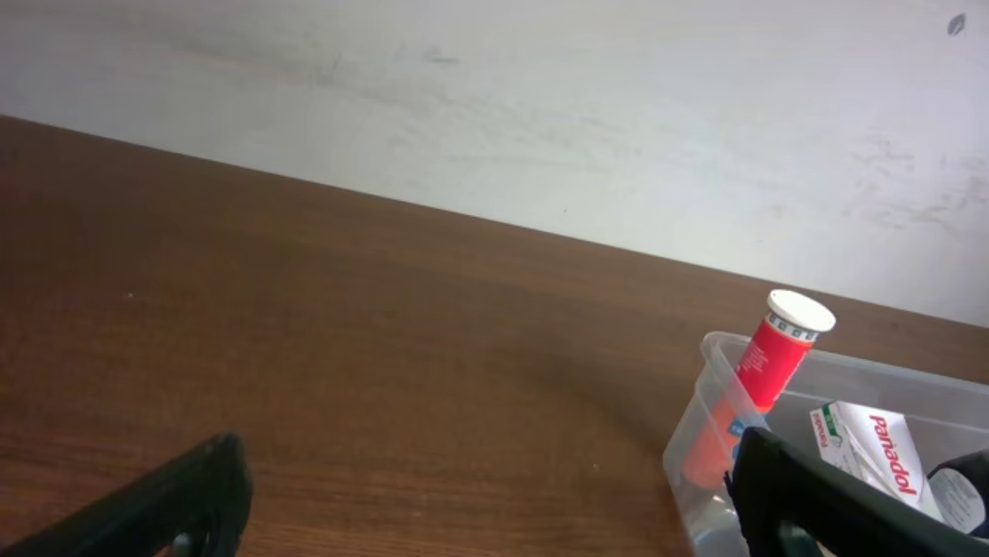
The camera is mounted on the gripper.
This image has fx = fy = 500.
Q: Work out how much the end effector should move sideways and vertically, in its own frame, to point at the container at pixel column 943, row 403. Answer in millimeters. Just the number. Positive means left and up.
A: [-301, -149]
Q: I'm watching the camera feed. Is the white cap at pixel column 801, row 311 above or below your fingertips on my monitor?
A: above
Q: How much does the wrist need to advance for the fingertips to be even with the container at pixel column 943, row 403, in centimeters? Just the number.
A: 19.3
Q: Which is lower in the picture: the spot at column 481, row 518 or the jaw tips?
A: the spot at column 481, row 518
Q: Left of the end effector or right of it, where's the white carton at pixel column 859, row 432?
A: right
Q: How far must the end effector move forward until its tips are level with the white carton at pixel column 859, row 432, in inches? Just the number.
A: 6.4
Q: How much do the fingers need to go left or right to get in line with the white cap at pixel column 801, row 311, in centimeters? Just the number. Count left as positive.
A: -16.4
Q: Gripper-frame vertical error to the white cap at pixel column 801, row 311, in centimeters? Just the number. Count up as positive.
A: -6.1
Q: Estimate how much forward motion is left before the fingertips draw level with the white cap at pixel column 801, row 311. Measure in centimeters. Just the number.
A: 16.2
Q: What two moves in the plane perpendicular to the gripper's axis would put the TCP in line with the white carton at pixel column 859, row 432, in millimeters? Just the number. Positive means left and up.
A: [-224, -147]
